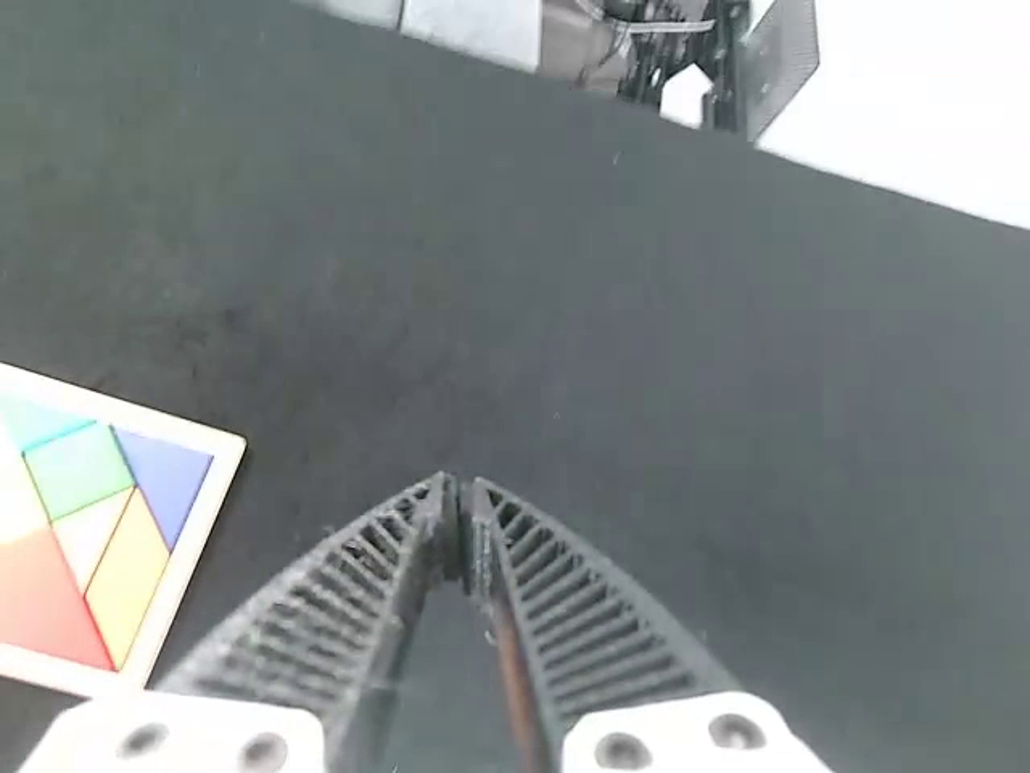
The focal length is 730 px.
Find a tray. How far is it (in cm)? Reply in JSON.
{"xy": [195, 540], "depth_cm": 32.6}
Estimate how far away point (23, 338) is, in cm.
35.3
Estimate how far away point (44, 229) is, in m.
0.38
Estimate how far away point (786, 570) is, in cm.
38.6
